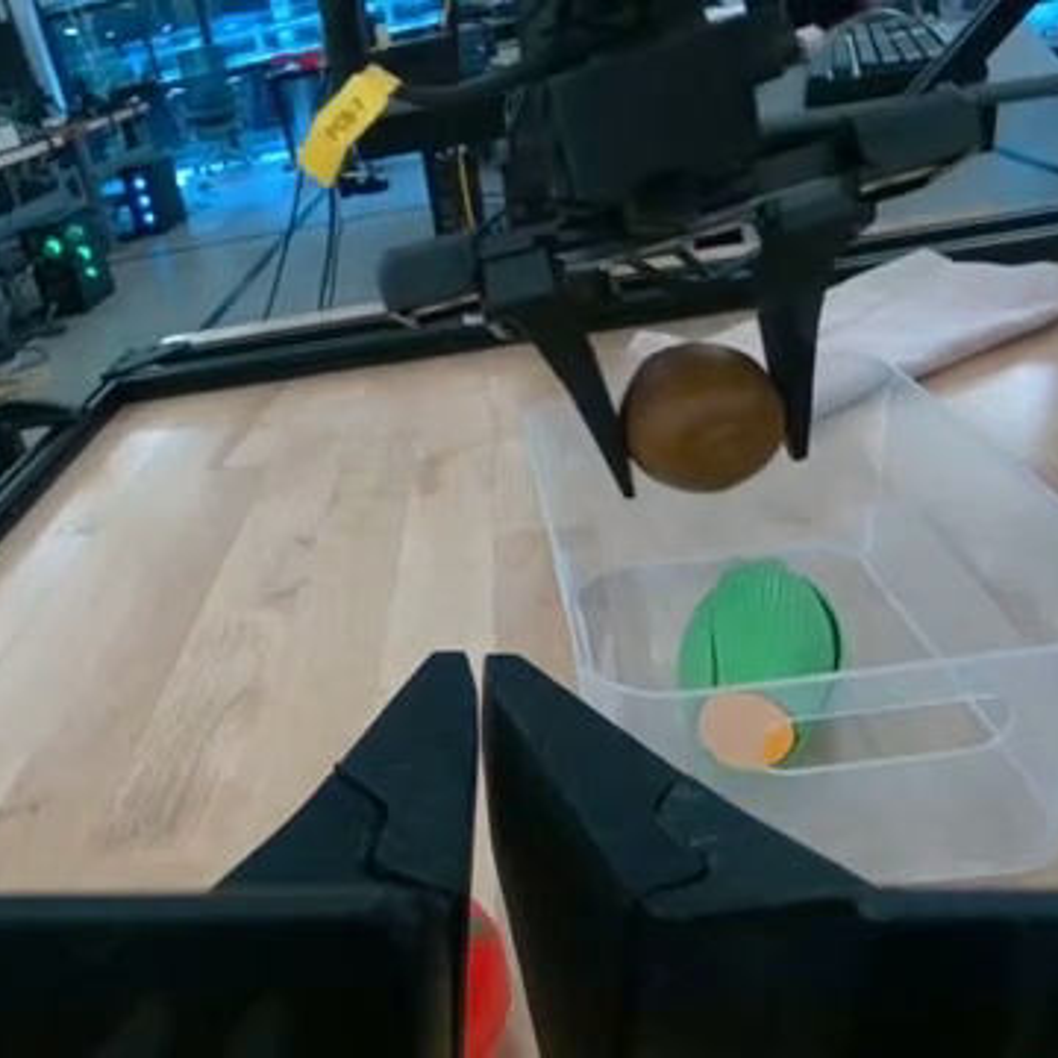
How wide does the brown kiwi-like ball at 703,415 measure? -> 5.2cm
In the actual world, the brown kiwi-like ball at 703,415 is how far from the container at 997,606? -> Just about 11.7cm.
